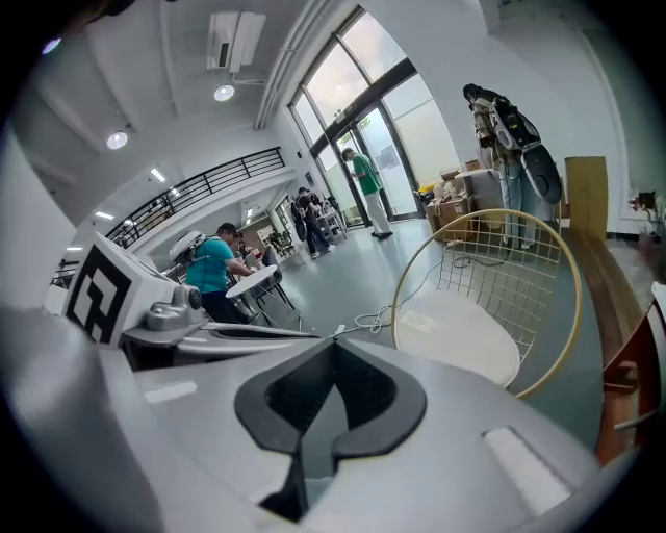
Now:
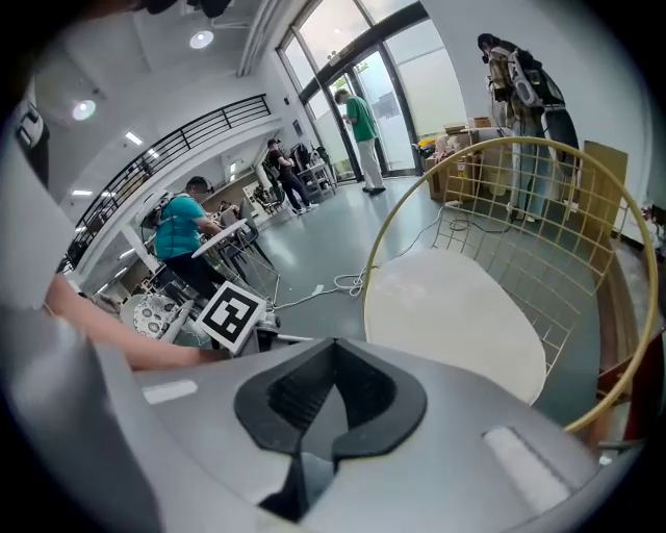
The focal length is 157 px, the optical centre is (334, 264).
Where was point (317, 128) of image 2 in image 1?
[327, 179]
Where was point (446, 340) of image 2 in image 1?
[451, 348]
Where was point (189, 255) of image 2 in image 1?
[222, 293]
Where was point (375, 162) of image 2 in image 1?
[381, 209]
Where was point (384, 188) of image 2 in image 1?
[391, 233]
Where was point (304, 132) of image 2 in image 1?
[315, 183]
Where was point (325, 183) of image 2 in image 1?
[336, 229]
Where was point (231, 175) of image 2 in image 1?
[247, 219]
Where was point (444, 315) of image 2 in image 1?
[448, 334]
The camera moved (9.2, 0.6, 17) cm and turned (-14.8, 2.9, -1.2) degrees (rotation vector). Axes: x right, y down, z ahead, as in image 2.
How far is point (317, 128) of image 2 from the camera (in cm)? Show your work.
In image 1: (327, 179)
Lens distortion: too large to triangulate
Depth by eye: about 333.3 cm
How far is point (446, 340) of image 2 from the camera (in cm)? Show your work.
In image 1: (451, 348)
Lens distortion: too large to triangulate
Depth by eye: about 21.2 cm
